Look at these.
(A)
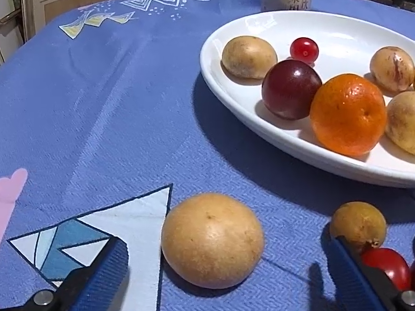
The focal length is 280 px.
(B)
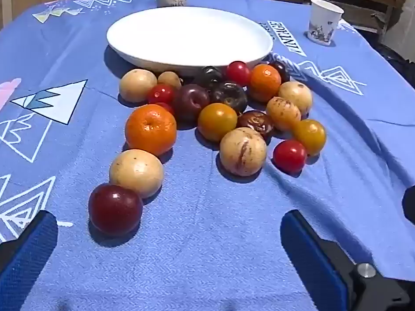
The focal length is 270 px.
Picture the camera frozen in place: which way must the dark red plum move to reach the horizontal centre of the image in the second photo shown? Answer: right
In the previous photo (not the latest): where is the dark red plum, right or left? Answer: right
